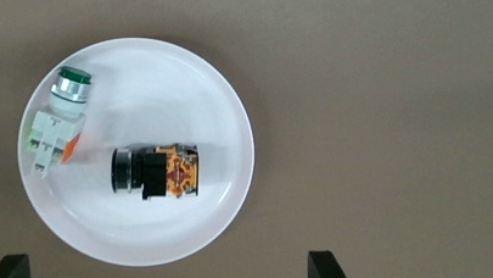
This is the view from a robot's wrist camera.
Query: How much is the width of the plate (m)? No need to be exact. Digits only.
Result: 0.18
